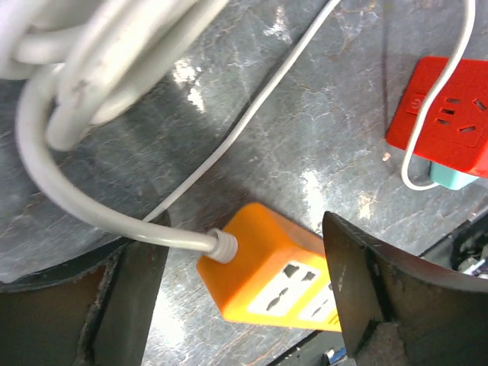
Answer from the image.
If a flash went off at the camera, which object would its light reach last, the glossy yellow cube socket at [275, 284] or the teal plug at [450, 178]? the teal plug
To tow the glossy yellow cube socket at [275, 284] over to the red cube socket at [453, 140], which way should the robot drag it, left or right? right
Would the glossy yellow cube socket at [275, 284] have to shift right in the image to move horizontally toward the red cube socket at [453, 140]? yes
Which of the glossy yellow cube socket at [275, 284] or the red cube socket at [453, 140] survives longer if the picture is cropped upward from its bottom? the red cube socket
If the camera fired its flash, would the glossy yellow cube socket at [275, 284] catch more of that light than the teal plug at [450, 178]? yes
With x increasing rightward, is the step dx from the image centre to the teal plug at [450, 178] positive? yes
